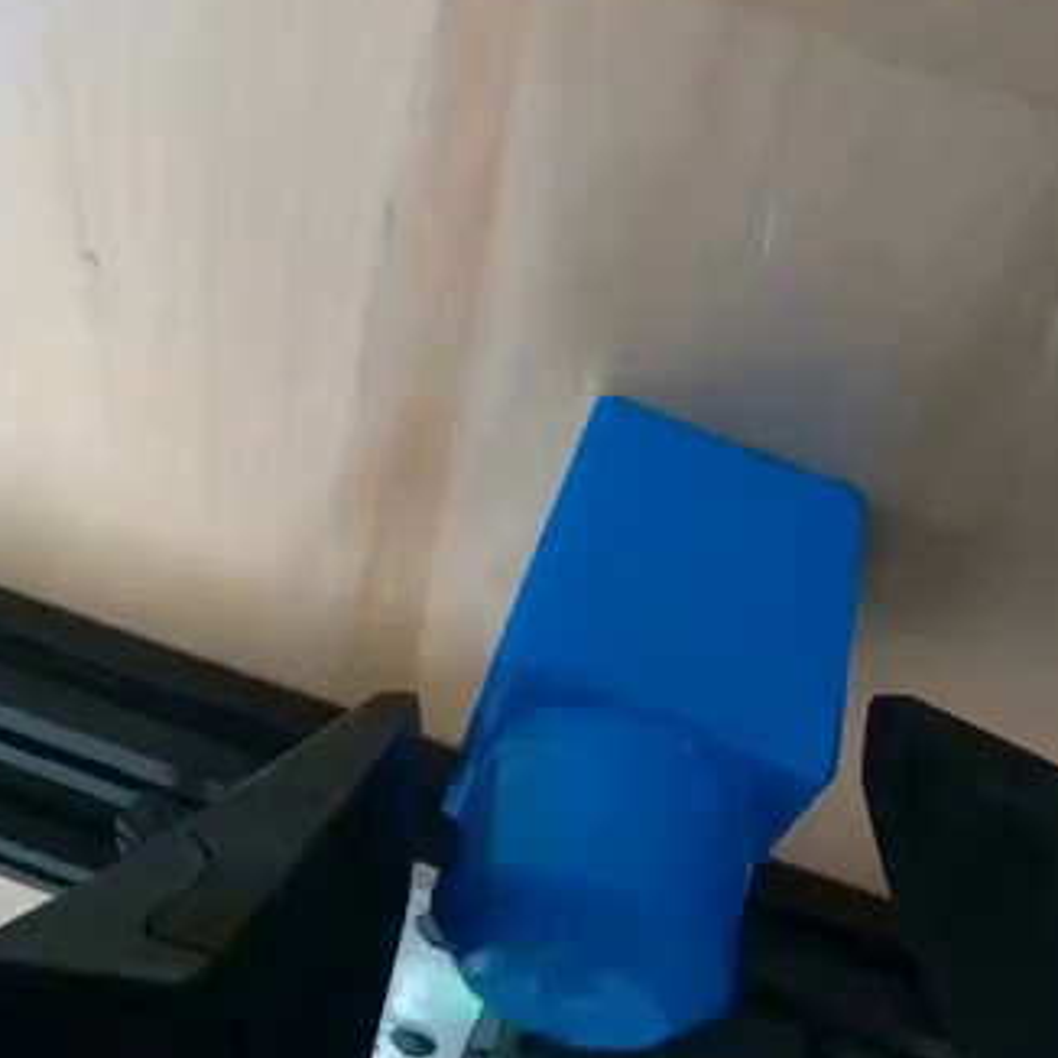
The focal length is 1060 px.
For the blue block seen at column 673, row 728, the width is 3.0 cm.
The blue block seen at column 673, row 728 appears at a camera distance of 8.8 cm.
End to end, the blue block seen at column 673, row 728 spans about 6.0 cm.
